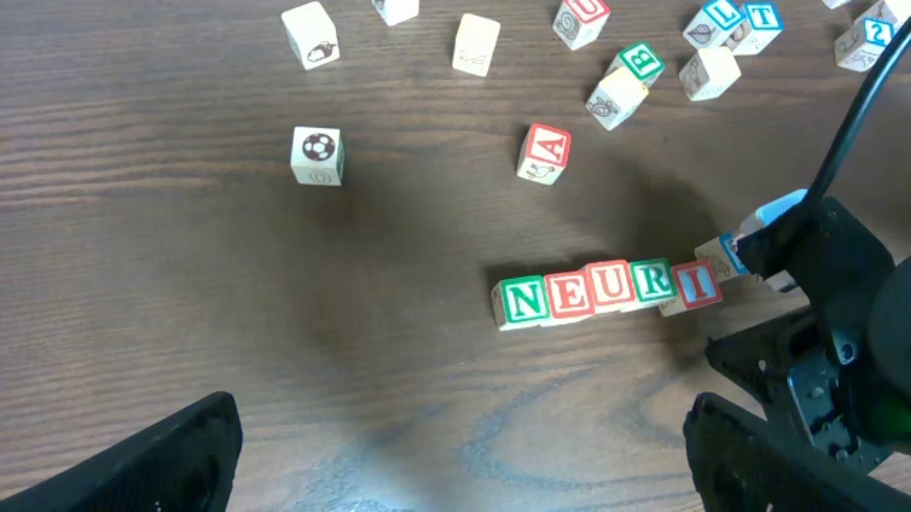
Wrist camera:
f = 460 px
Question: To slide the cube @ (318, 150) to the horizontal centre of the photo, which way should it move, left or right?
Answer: right

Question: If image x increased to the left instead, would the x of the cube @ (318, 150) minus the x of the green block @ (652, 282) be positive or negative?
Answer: positive

